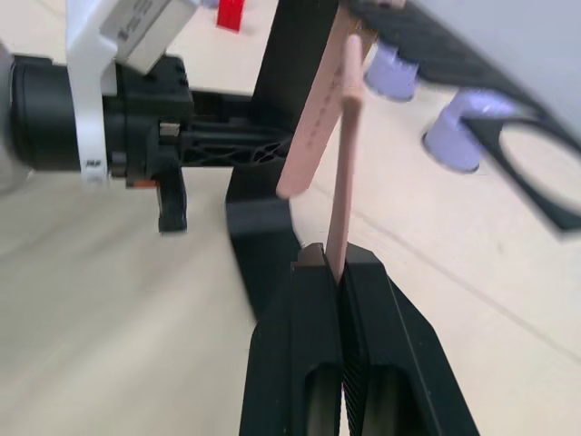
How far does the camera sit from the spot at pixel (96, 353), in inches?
7.3 in from the camera.
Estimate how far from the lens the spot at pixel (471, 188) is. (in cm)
I'd estimate 39.9 cm.
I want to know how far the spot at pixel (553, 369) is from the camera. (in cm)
It's roughly 26.5 cm from the lens.
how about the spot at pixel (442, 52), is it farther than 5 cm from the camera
yes
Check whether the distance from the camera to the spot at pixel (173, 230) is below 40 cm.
yes
